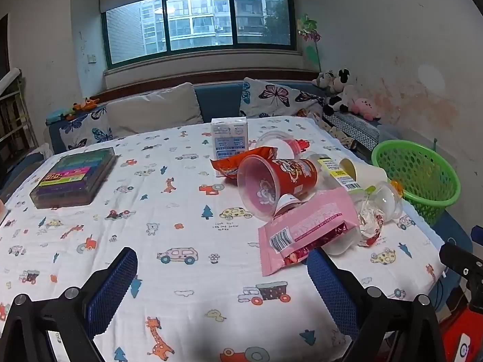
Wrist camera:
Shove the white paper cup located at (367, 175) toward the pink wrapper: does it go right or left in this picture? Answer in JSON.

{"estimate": "left"}

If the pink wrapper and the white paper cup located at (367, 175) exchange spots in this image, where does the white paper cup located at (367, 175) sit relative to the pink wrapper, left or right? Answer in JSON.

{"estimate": "left"}

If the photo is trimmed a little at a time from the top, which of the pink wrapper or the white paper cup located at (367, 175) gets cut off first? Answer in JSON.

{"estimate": "the white paper cup"}

